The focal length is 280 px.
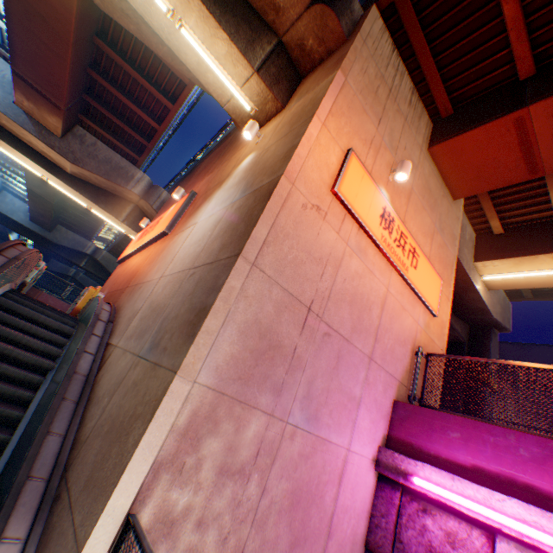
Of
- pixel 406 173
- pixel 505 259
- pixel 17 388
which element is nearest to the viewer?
pixel 17 388

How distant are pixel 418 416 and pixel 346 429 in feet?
4.94

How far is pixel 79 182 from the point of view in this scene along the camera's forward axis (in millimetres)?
15758

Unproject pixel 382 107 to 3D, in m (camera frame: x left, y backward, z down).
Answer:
(-2.42, -6.33, -3.87)

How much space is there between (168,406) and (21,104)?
18030 millimetres

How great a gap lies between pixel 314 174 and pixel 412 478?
4978 millimetres

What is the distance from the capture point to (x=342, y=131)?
5.18 m

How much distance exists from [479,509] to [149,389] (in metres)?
4.43

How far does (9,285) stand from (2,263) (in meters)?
1.39

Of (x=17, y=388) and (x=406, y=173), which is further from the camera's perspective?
(x=406, y=173)

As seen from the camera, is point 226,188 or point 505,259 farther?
point 505,259

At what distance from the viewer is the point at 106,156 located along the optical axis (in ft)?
50.9

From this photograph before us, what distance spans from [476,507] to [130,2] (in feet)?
36.3

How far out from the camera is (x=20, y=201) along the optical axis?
96.9 ft

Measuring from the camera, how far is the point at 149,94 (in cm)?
1205

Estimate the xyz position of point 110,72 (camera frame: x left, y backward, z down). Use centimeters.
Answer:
(707, -1175, -868)

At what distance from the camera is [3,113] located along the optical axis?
508 inches

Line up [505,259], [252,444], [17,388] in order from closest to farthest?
[252,444], [17,388], [505,259]

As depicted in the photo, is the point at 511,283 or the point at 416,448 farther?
the point at 511,283

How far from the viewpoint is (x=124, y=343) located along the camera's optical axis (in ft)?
15.8

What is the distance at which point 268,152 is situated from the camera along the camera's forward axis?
548 cm

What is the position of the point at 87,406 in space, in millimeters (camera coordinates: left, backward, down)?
(2886, -4227, 1988)

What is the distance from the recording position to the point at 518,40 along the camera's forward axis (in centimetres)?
631
